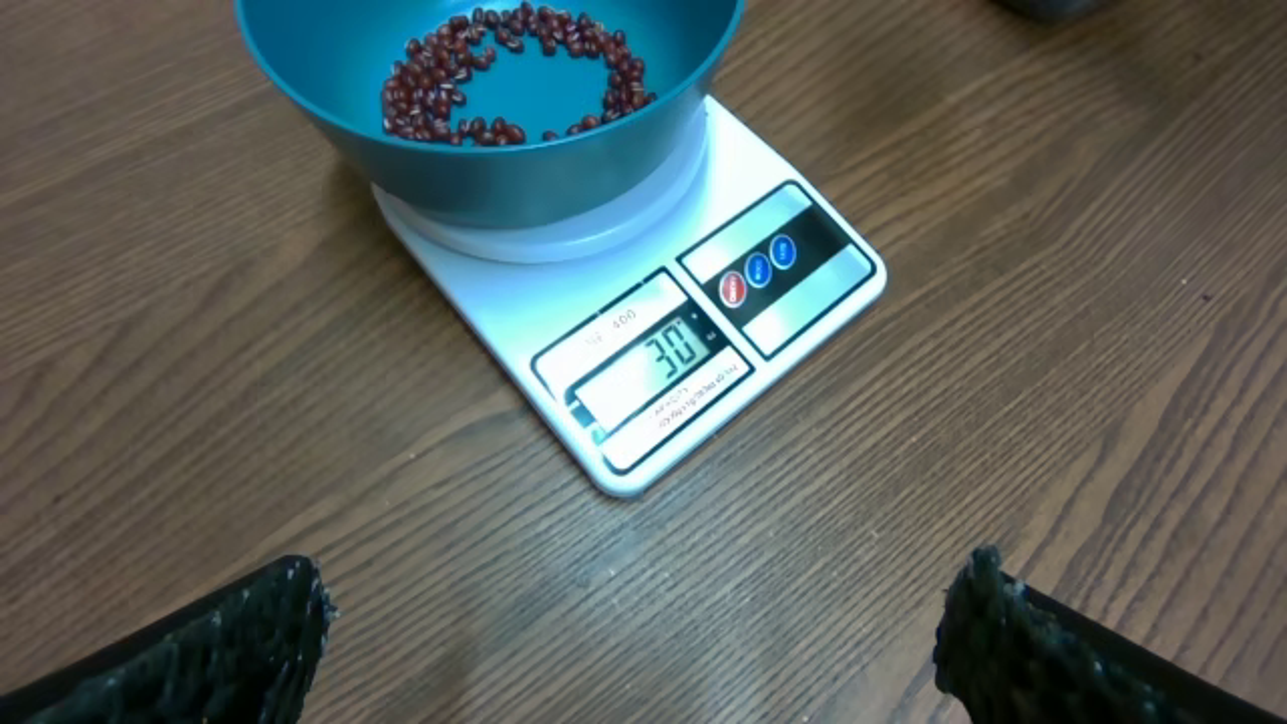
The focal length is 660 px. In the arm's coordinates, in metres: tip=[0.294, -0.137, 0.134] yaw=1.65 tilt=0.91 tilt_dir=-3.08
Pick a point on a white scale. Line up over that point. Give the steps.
White scale: pixel (646, 308)
Going straight down, the gripper lands at: (632, 645)
Gap right in the picture ≈ 0.003 m
Gap up in the picture ≈ 0.119 m
Picture right, in the arm's axes = (cos(yaw), sin(yaw)) = (cos(1.65), sin(1.65)) = (-0.079, 0.997)
Picture up, in the arm's axes = (-sin(yaw), cos(yaw)) = (-0.997, -0.079)
Move = gap right × picture right + gap up × picture up = 0.003 × (-0.079, 0.997) + 0.119 × (-0.997, -0.079) = (-0.119, -0.006) m
New position = tip + move = (0.294, -0.137) + (-0.119, -0.006) = (0.175, -0.143) m
Length of the move = √((-0.119)² + (-0.006)²) = 0.119 m
Lined up before the move (within 0.02 m)? 0.119 ≥ 0.02, so no
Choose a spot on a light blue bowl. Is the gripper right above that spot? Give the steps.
Light blue bowl: pixel (324, 43)
Going straight down, the gripper lands at: (632, 645)
Gap right in the picture ≈ -0.116 m
Gap up in the picture ≈ 0.197 m
Picture right, in the arm's axes = (cos(yaw), sin(yaw)) = (cos(1.65), sin(1.65)) = (-0.079, 0.997)
Picture up, in the arm's axes = (-sin(yaw), cos(yaw)) = (-0.997, -0.079)
Move = gap right × picture right + gap up × picture up = -0.116 × (-0.079, 0.997) + 0.197 × (-0.997, -0.079) = (-0.187, -0.131) m
New position = tip + move = (0.294, -0.137) + (-0.187, -0.131) = (0.107, -0.268) m
Length of the move = √((-0.187)² + (-0.131)²) = 0.228 m
Lined up (within 0.02 m)? 0.228 ≥ 0.02, so no
